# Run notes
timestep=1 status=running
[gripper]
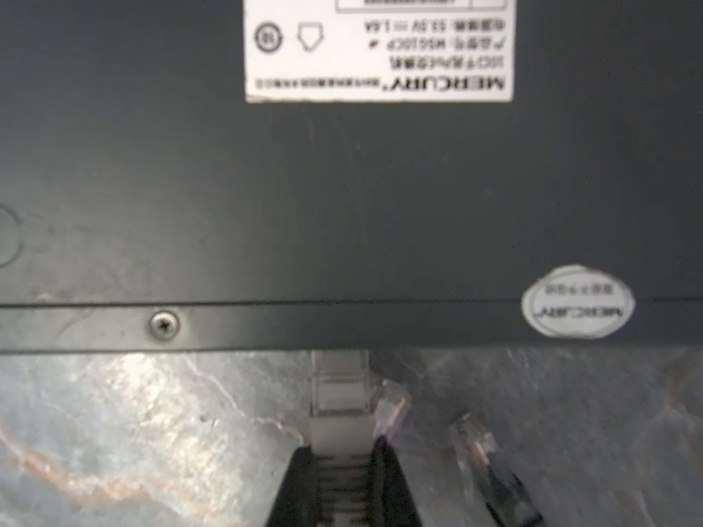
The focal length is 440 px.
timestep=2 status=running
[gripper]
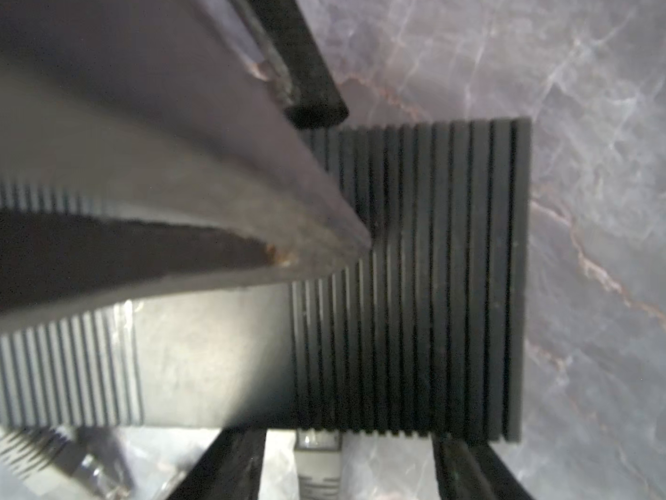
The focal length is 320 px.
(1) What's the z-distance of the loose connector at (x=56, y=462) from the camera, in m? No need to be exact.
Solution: 0.11 m
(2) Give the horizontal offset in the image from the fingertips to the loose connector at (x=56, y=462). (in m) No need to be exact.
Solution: 0.10 m to the left
